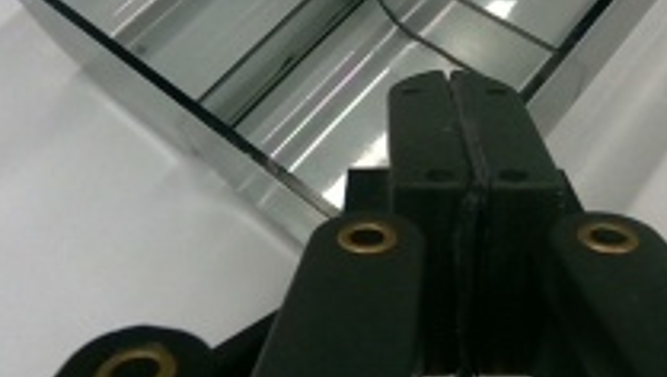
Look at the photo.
What is the distance between the camera and the spot at pixel (55, 196) (centimeters)?
17.8

What's the as-the-crow-flies distance from the spot at pixel (662, 1) to the spot at pixel (110, 129) (centimeters)?
14.8

Estimate how far the spot at pixel (607, 123) lies from the spot at pixel (55, 196) in the physical scene. Measure in centimeters.
13.6

The spot at pixel (607, 123): less than 6.8 cm from camera? Reply YES or NO.
NO

What is the depth value of the spot at pixel (662, 1) (centimeters)?
17.4

Report the point-to-point distance between the spot at pixel (534, 27) and the spot at pixel (416, 39). Measure in centimeters.
3.1

